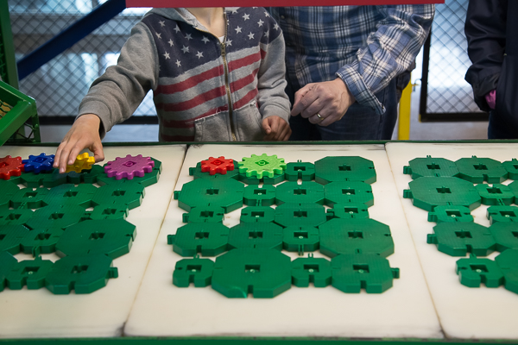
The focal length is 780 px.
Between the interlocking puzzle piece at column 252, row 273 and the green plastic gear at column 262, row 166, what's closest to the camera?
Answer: interlocking puzzle piece
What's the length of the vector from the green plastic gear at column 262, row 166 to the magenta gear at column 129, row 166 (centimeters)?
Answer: 32
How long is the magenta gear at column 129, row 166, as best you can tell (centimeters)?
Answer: 12
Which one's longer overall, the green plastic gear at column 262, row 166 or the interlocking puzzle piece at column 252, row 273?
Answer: interlocking puzzle piece
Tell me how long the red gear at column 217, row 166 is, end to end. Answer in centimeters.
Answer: 8
